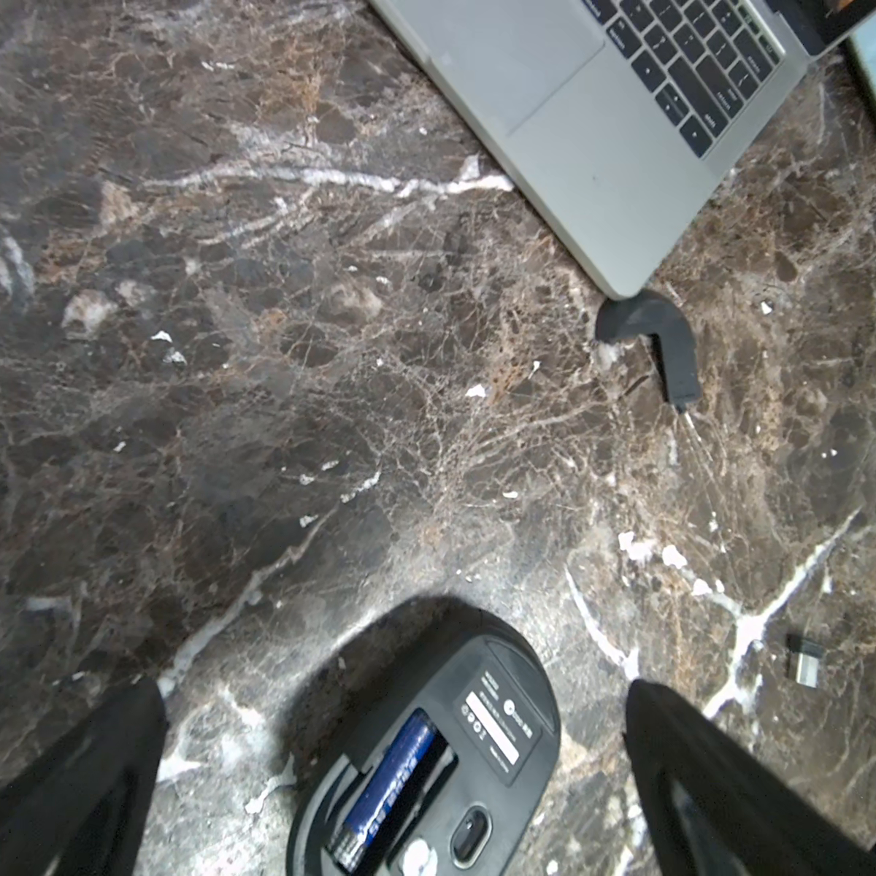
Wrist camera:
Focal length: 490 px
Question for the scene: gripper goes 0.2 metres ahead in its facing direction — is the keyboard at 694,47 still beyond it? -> Yep.
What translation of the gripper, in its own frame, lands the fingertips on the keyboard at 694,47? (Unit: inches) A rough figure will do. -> Right: 6 inches, up: 5 inches, forward: 9 inches.
